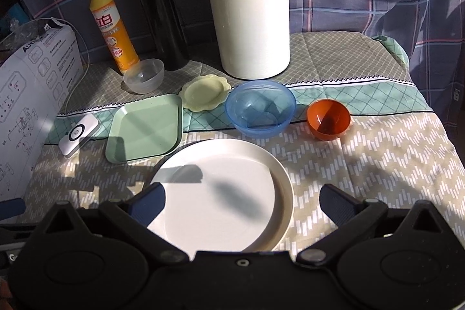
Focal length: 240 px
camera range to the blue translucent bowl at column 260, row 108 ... 40.4 centimetres
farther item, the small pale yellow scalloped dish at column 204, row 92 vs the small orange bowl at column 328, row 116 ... the small pale yellow scalloped dish
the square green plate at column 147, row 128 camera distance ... 40.3 centimetres
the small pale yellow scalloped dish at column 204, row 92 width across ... 9.3 centimetres
